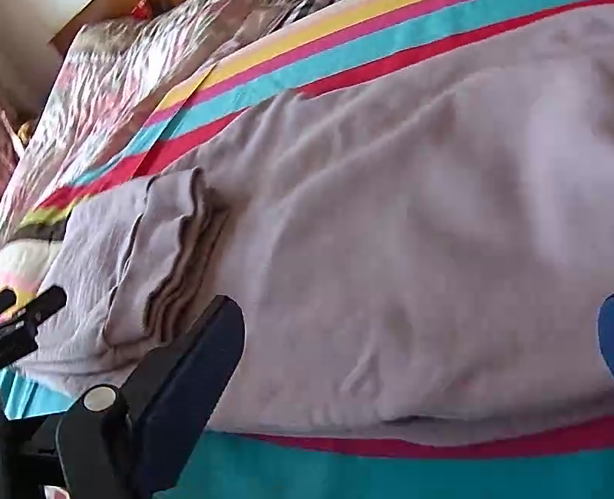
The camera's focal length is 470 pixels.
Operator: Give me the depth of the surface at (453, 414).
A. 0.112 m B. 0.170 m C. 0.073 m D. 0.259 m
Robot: B
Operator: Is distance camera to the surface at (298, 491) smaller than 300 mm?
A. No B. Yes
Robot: B
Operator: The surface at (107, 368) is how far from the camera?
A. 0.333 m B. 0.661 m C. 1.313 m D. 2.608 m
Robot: A
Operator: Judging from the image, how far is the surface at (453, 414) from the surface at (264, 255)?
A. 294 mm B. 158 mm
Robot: B
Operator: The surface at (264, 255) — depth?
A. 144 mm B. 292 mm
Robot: B
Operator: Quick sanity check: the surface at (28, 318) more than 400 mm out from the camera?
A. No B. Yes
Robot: A
